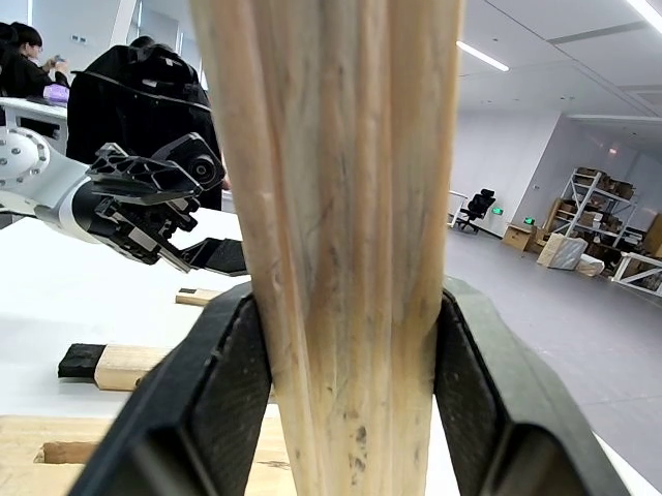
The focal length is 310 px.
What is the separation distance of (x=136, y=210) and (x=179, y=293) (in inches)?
7.19

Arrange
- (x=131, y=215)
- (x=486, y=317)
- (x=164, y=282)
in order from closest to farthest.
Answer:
(x=486, y=317)
(x=131, y=215)
(x=164, y=282)

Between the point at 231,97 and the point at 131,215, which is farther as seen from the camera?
the point at 131,215

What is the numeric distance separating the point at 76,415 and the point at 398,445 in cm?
26.3

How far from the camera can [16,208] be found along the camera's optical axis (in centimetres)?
26.1

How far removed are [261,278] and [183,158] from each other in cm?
21.8

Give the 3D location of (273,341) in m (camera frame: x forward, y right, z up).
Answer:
(0.077, -0.017, -0.019)

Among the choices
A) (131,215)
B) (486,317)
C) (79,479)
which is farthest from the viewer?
(131,215)

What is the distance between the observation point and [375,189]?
6.5 centimetres

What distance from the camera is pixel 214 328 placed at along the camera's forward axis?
0.215ft

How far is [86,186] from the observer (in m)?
0.25

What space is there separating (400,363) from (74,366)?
0.931 ft

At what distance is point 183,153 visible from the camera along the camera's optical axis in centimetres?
24.3

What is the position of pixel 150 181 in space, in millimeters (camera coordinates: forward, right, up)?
(205, -125, 54)

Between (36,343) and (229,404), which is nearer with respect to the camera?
(229,404)

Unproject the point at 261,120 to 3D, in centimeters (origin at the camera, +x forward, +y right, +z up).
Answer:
(6.3, -1.6, 2.9)

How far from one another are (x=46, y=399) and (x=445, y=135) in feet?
1.07

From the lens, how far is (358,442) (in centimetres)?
8.7

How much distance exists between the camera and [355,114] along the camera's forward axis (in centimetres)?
6.1

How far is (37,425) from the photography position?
19.0 centimetres

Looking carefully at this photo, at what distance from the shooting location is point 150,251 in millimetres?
255

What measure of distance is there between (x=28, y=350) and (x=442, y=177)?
1.219 feet
